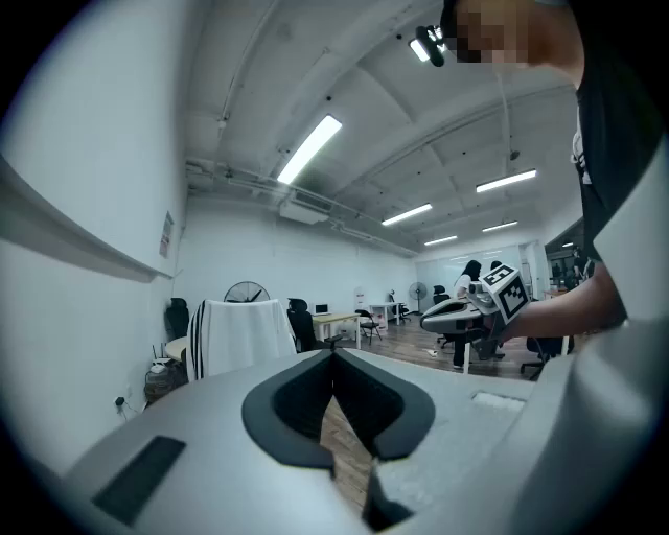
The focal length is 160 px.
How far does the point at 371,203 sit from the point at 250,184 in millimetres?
3169

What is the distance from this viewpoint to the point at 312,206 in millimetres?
2993

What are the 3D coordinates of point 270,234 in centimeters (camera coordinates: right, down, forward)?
(-136.3, -73.6, 316.7)

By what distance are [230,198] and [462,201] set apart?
6290 millimetres

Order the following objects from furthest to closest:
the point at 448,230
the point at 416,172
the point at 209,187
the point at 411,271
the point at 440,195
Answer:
the point at 411,271 > the point at 448,230 > the point at 440,195 > the point at 416,172 > the point at 209,187

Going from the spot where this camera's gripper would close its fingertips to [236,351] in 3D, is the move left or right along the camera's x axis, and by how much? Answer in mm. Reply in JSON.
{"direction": "left", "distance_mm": 351}

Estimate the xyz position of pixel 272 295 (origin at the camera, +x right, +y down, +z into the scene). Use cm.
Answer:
(-125.3, 52.1, 303.2)

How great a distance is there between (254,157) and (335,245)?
2834 millimetres

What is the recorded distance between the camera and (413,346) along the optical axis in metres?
2.94

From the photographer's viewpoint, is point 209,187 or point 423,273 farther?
point 423,273

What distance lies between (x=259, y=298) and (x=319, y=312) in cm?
120.2

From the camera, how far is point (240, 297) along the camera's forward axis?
2406 millimetres

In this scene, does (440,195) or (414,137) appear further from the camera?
(440,195)

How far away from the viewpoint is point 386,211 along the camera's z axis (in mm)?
4755

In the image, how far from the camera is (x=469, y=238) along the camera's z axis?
198.06 inches

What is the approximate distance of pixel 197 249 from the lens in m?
2.23

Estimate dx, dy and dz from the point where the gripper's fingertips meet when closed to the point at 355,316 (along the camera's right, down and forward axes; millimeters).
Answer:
(416, 887, 2973)

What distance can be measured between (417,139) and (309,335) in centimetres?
339.3

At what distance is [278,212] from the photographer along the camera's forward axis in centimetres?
333.9

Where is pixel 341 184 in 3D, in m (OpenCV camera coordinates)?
(0.142, -1.851, 3.195)

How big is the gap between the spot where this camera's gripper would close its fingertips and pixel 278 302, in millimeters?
614

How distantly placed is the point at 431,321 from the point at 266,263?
3.20 meters

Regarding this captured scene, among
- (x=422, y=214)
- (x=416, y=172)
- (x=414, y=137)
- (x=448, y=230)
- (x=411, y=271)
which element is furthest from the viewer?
(x=411, y=271)

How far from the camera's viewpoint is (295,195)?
2.71m

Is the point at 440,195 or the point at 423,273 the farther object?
the point at 423,273

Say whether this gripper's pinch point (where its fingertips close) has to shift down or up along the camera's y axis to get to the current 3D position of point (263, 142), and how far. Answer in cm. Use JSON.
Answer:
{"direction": "up", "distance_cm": 191.9}

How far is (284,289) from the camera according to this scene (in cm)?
322.5
